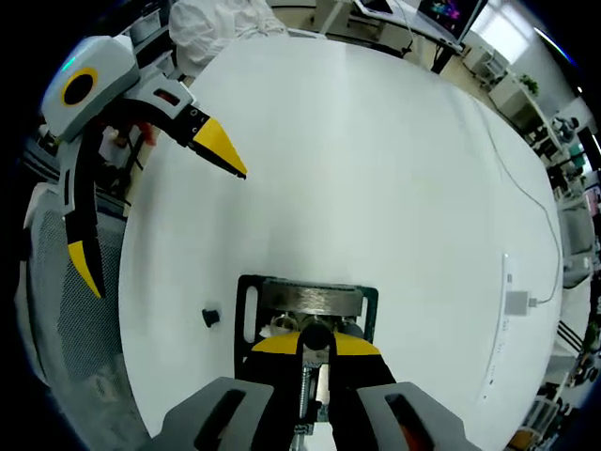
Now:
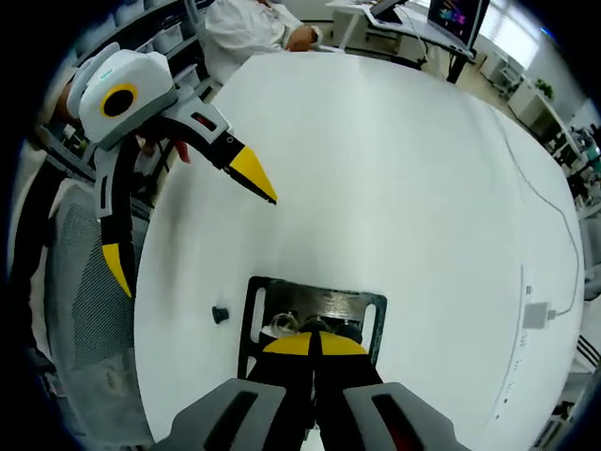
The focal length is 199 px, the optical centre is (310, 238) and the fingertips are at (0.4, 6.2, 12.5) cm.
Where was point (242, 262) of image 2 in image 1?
[227, 259]
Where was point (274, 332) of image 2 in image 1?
[272, 332]
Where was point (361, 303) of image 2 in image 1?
[357, 299]
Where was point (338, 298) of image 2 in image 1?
[334, 295]
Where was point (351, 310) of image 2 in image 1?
[348, 306]
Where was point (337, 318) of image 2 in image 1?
[334, 316]
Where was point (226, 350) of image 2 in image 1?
[221, 353]
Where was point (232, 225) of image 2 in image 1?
[212, 219]
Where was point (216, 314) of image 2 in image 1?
[206, 317]
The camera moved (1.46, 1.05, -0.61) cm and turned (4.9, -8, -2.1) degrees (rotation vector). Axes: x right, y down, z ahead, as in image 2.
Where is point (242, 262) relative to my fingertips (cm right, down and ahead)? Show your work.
In image 1: (227, 259)
Lens distortion: too large to triangulate
Depth ≈ 19.6 cm
Right of the camera ≈ -7.0 cm
Down from the camera ≈ 2.5 cm
From the fingertips = (right, down, depth) − fingertips = (-7.0, 2.5, 19.6) − (0.4, 6.2, 12.5) = (-7.4, -3.7, 7.1) cm
Between the fingers? no
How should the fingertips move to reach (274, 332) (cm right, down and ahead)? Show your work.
In image 1: (272, 332)
Lens distortion: small
Without the rotation = (272, 332) rotated by (-4.9, 8, 2.1) degrees = (295, 351)
Shift in x = 295 − 274 = 21 px
Pixels from centre = 295 − 310 = -15 px
Depth = (focal length × move right − pixels from centre × move ahead) / shift = (199 × 1.46 − (-15) × (-0.61)) / 21 = (290.54 − 9.15) / 21 = 281.39 / 21 = 13.4 cm
Right of the camera ≈ -2.7 cm
Down from the camera ≈ 6.9 cm
From the fingertips = (right, down, depth) − fingertips = (-2.7, 6.9, 13.4) − (0.4, 6.2, 12.5) = (-3.1, 0.7, 0.9) cm
Between the fingers? maybe
